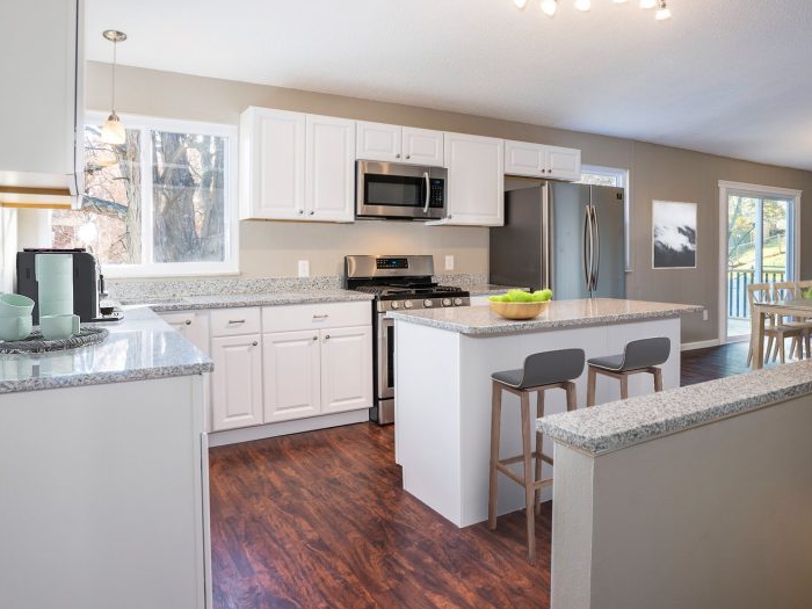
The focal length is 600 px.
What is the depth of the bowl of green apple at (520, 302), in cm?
265.8
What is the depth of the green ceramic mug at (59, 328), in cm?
193.6
